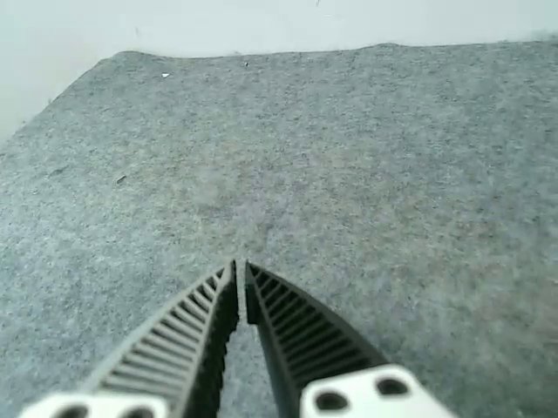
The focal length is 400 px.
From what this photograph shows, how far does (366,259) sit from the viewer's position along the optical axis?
22.6 cm

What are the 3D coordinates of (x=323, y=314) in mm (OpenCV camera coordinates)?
(13, 28, 101)

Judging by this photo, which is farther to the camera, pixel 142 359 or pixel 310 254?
pixel 310 254

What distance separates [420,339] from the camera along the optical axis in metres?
0.195

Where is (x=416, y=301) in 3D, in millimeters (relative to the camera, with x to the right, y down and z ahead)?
(75, 50, 207)

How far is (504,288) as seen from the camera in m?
0.206

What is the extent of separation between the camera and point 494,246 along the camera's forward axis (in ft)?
0.729

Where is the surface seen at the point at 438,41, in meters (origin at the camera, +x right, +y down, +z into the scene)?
(0.151, -0.148, 0.360)

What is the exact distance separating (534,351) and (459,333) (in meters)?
0.034

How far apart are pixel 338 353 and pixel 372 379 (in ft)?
0.044

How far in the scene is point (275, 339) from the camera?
0.096 m

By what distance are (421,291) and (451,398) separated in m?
0.052

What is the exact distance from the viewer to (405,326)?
7.85 inches

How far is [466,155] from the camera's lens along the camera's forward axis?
26.7 cm

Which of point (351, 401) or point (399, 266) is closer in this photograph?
point (351, 401)

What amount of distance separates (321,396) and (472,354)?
147 millimetres

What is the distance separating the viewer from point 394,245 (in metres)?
0.230

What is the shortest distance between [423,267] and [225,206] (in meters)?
0.127

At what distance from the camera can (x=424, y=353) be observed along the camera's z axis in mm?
190

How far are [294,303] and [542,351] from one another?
0.150m

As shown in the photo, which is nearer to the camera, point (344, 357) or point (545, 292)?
point (344, 357)
